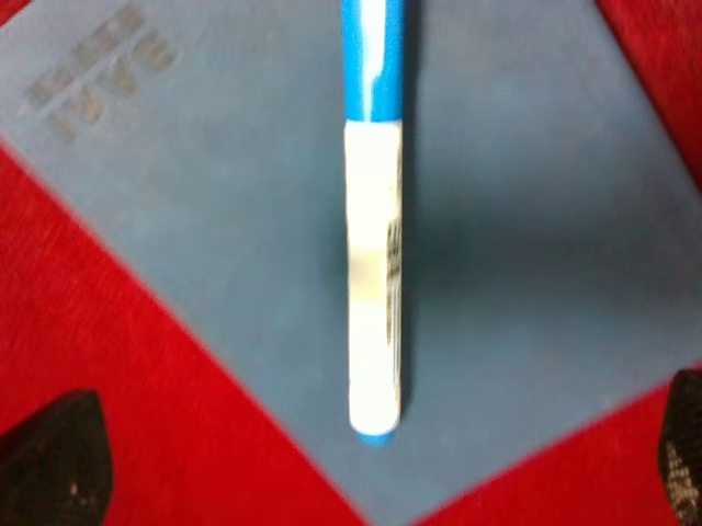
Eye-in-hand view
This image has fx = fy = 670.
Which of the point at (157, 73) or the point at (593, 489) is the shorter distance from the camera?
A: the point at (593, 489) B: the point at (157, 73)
B

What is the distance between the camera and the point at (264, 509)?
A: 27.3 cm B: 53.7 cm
A

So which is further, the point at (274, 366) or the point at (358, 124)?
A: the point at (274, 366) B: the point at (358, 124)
A

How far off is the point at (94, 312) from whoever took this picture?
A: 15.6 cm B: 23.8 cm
B

